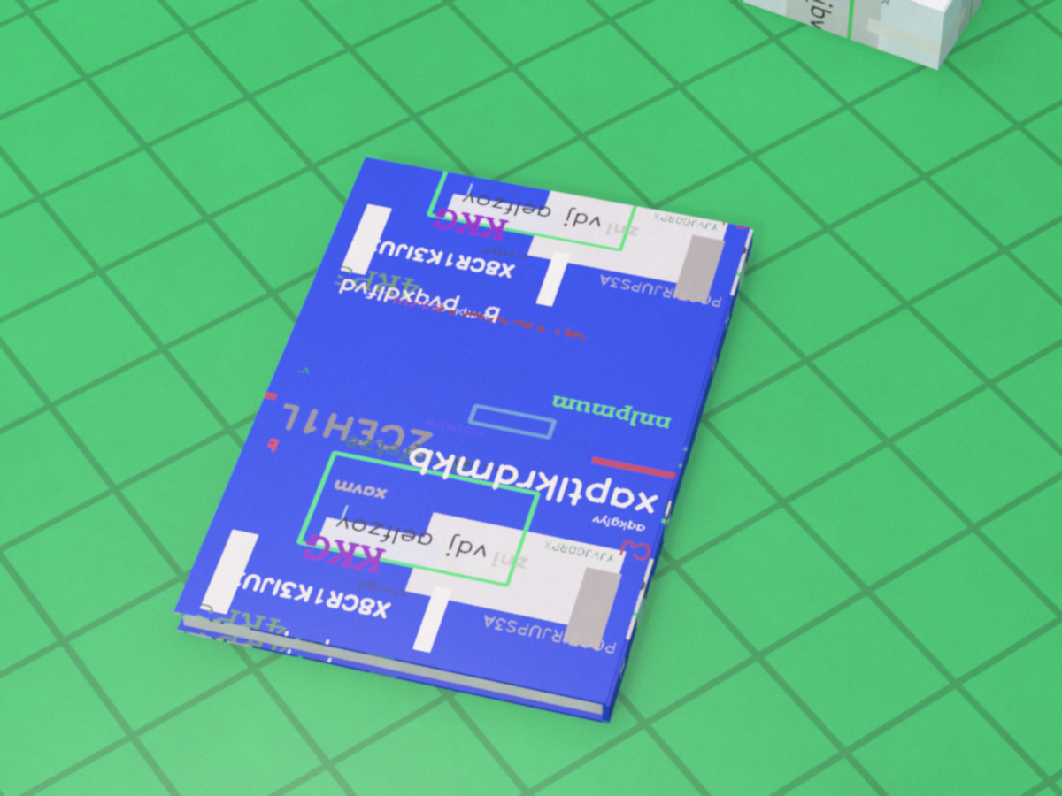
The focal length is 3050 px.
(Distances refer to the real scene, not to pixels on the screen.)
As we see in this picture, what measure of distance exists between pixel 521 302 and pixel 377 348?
4.8cm

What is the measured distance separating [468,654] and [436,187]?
0.183 meters

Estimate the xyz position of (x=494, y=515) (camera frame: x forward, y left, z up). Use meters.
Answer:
(0.894, 0.011, -0.034)

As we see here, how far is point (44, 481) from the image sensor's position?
0.917 meters

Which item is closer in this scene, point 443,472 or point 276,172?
point 443,472

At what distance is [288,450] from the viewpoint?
911 millimetres

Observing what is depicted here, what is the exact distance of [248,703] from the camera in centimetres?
86.5

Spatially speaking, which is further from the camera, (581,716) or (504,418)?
(504,418)

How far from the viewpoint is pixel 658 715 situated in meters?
0.860

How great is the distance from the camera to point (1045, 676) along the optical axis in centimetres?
86.6

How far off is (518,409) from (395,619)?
8.5cm

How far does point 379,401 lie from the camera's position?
92.3cm

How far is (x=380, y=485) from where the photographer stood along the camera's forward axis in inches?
35.50

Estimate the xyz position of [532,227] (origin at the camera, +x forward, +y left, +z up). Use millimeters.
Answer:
(968, 0, 54)

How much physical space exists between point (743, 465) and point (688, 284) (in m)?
0.067

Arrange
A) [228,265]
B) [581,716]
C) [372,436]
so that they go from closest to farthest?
[581,716] → [372,436] → [228,265]

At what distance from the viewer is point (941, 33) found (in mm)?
1011
